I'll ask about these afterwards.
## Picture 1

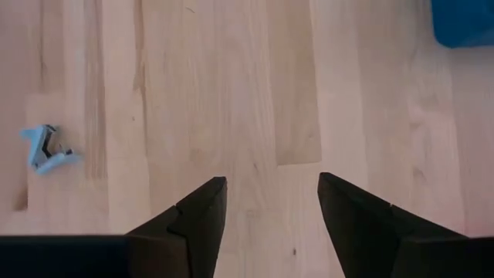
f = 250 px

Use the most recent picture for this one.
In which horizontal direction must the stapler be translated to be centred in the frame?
right
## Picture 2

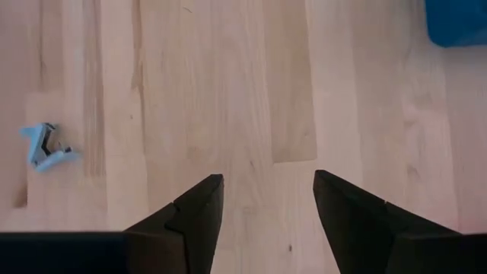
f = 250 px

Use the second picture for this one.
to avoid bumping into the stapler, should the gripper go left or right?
right
